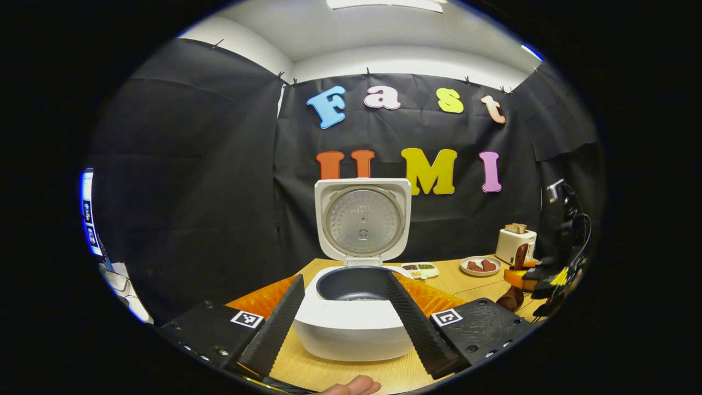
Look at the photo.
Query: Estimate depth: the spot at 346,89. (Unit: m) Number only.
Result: 0.93
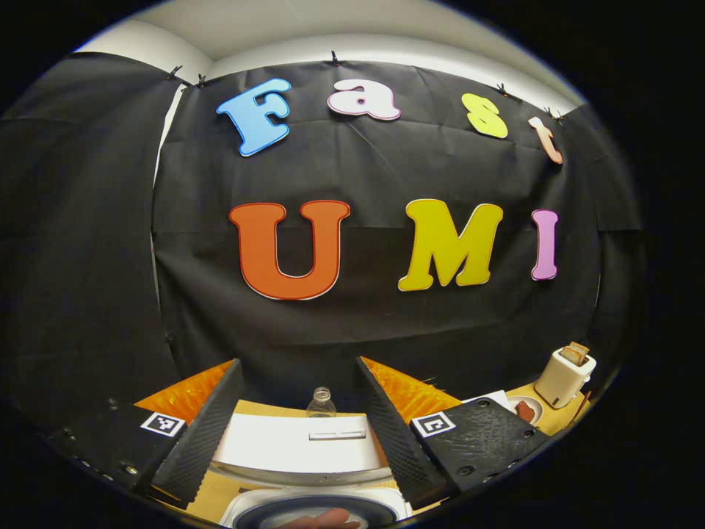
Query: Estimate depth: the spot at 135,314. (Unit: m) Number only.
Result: 0.43
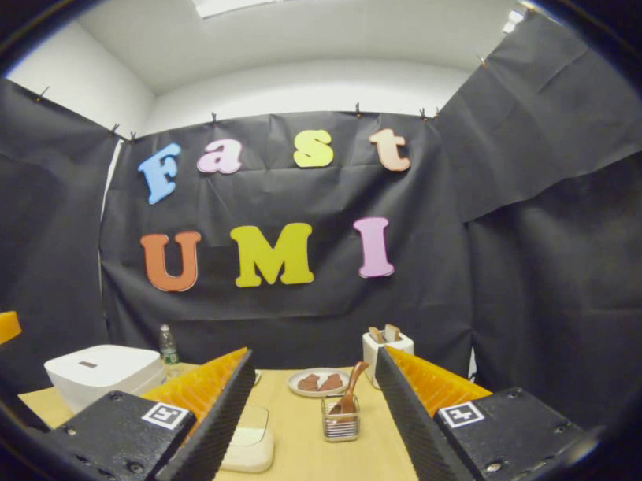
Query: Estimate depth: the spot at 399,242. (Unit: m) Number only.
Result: 1.12
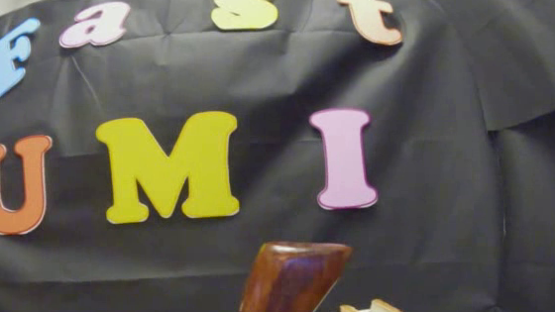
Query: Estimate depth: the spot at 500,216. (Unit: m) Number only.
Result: 0.75
